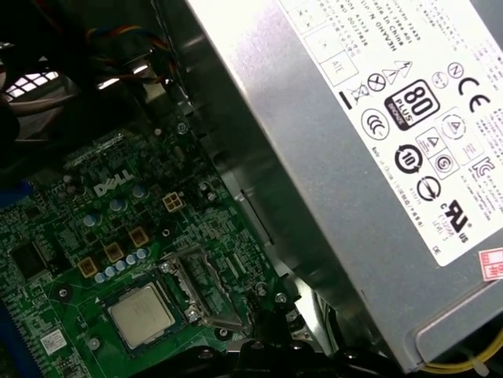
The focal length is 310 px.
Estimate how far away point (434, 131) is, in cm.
7.3
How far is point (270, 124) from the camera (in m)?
0.071
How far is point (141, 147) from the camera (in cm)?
20.9
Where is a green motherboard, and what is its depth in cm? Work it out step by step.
Location: (134, 260)
Edge pixels: (15, 323), (235, 204)
Size in the image = √((235 − 15)² + (323 − 204)²) = 250 px
Real size ≈ 15.9 cm
Depth = focal length × real size / size in the image = 310 × 15.9 / 250 = 19.7 cm
